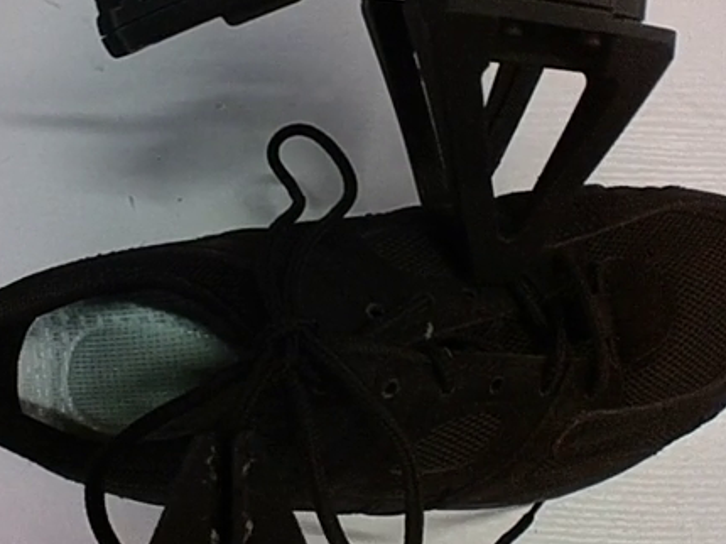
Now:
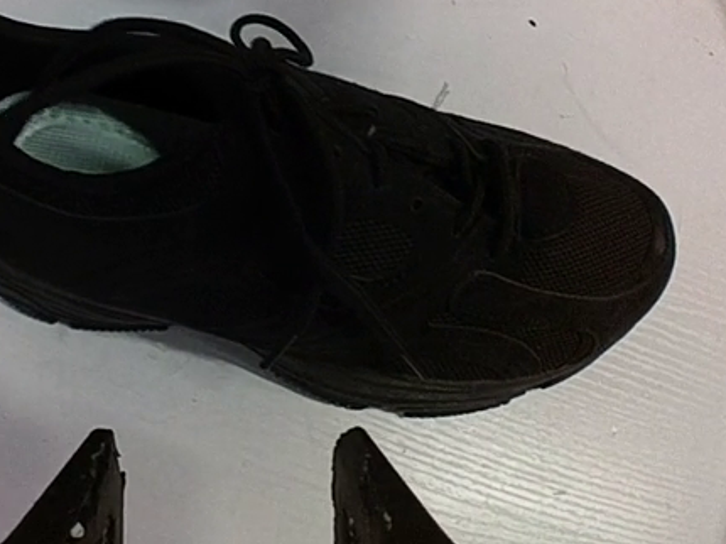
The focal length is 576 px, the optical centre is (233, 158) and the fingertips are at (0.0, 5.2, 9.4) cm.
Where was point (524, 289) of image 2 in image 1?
[632, 411]
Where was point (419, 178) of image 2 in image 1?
[492, 355]
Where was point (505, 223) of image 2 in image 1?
[599, 357]
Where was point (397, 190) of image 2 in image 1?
[471, 383]
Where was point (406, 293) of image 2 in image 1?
[499, 469]
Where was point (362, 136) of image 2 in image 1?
[419, 345]
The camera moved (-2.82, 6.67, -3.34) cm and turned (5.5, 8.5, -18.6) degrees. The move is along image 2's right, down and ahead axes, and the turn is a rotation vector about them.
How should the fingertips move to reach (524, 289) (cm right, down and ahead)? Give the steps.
In image 1: (632, 411)
Lens distortion: too large to triangulate
Depth ~ 15.5 cm
Right of the camera ~ 8.7 cm
Down from the camera ~ 3.9 cm
Offset = (right, down, depth) - fingertips = (8.7, 3.9, 15.5) - (0.0, 5.2, 9.4) = (8.7, -1.3, 6.1) cm
Would the fingertips close on that exact spot? no
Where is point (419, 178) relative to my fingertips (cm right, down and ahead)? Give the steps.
In image 1: (492, 355)
Lens distortion: too large to triangulate
Depth ~ 15.4 cm
Right of the camera = (x - centre x) * depth / focal length = (419 - 233) * 15.4 / 576 = 5.0 cm
Down from the camera = (y - centre y) * depth / focal length = (178 - 158) * 15.4 / 576 = 0.5 cm
Offset = (right, down, depth) - fingertips = (5.0, 0.5, 15.4) - (0.0, 5.2, 9.4) = (5.0, -4.7, 6.0) cm
Would the fingertips close on that exact spot? no
